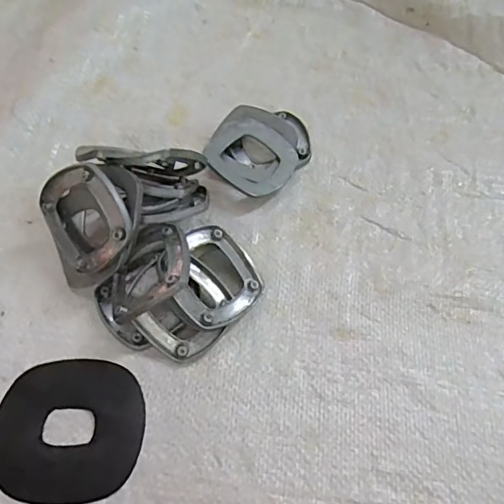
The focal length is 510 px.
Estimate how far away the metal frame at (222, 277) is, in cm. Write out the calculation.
Edge pixels: (213, 225), (213, 330)
Actual span: about 6.5 cm
Apparent span = 330 - 225 = 105 px
Distance from the camera = focal length * actual span / apparent span = 510 * 6.5 / 105 = 31.6 cm
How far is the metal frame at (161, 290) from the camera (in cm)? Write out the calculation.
Edge pixels: (174, 225), (118, 323)
Actual span: about 6.8 cm
Apparent span = sqrt((174 - 118)^2 + (323 - 225)^2) = 113 px
Distance from the camera = focal length * actual span / apparent span = 510 * 6.8 / 113 = 30.7 cm
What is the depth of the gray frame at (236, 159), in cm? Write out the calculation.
Edge pixels: (292, 113), (224, 181)
Actual span: about 7.2 cm
Apparent span = sqrt((292 - 224)^2 + (181 - 113)^2) = 96 px
Distance from the camera = focal length * actual span / apparent span = 510 * 7.2 / 96 = 38.2 cm
